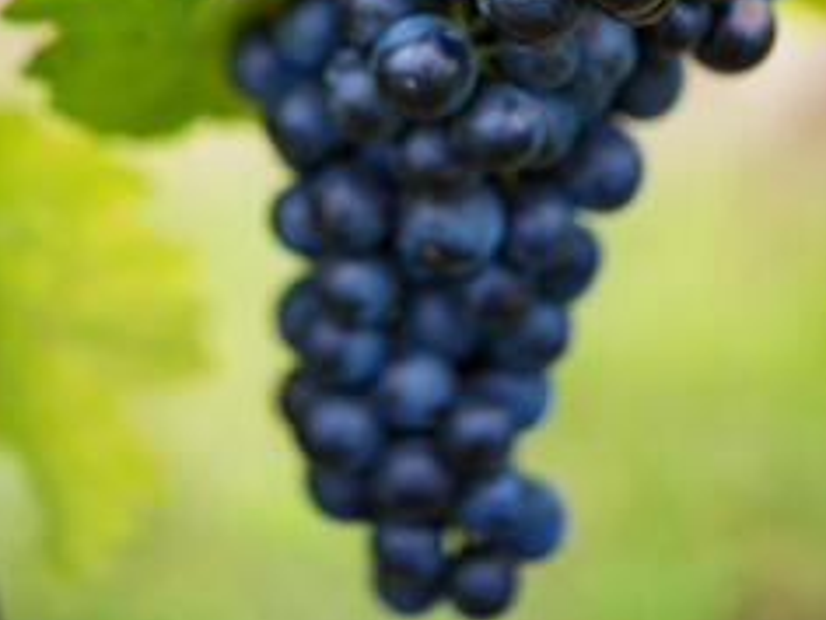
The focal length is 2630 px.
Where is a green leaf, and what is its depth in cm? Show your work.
Location: (68, 313)
Endpoints: (29, 110), (113, 544)
Apparent size = sqrt((113 - 29)^2 + (544 - 110)^2) = 442 px
Actual size ≈ 9.6 cm
Depth = focal length * actual size / apparent size = 2630 * 9.6 / 442 = 57.1 cm
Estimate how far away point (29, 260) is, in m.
0.566
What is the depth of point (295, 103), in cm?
42.5
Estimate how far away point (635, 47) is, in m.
0.412
